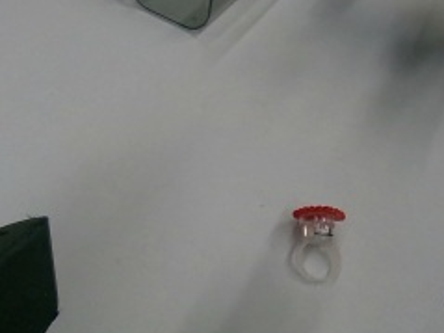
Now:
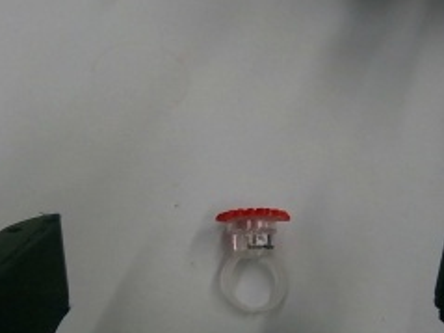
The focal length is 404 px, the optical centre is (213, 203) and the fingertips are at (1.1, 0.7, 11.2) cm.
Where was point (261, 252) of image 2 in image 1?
[324, 238]
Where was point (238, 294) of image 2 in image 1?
[306, 268]
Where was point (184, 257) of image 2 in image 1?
[266, 241]
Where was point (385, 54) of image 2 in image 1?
[417, 108]
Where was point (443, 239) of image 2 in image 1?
out of view
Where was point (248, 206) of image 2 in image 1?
[317, 204]
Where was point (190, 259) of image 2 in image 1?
[270, 242]
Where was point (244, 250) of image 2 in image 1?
[311, 236]
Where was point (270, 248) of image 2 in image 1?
[330, 236]
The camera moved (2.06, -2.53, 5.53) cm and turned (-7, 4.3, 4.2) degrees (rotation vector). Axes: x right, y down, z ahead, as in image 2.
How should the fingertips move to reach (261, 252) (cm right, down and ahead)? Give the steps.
Same point in image 1: (324, 238)
Lens distortion: small
Without the rotation = (324, 238) rotated by (7, -4.3, -4.2) degrees = (292, 181)
Shift in y = 181 - 252 = -71 px
Pixels from centre = 181 - 203 = -22 px
Depth = (focal length · move down - pixels from centre · move ahead) / shift = (404 · (-2.53) - (-22) · 5.53) / (-71) = (-1022.12 - (-121.66)) / (-71) = -900.46 / (-71) = 12.7 cm
Right of the camera = (x - centre x) · depth / focal length = (261 - 213) · 12.7 / 404 = 1.5 cm
Down from the camera = (y - centre y) · depth / focal length = (252 - 203) · 12.7 / 404 = 1.5 cm
Offset = (right, down, depth) - fingertips = (1.5, 1.5, 12.7) - (1.1, 0.7, 11.2) = (0.4, 0.8, 1.5) cm
Between the fingers? maybe
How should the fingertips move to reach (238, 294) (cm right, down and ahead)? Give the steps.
Same point in image 1: (306, 268)
Lens distortion: small
Without the rotation = (306, 268) rotated by (7, -4.3, -4.2) degrees = (276, 212)
Shift in y = 212 - 294 = -82 px
Pixels from centre = 212 - 203 = 9 px
Depth = (focal length · move down - pixels from centre · move ahead) / shift = (404 · (-2.53) - 9 · 5.53) / (-82) = (-1022.12 - 49.77) / (-82) = -1071.89 / (-82) = 13.1 cm
Right of the camera = (x - centre x) · depth / focal length = (238 - 213) · 13.1 / 404 = 0.8 cm
Down from the camera = (y - centre y) · depth / focal length = (294 - 203) · 13.1 / 404 = 3.0 cm
Offset = (right, down, depth) - fingertips = (0.8, 3.0, 13.1) - (1.1, 0.7, 11.2) = (-0.3, 2.3, 1.9) cm
Between the fingers? no
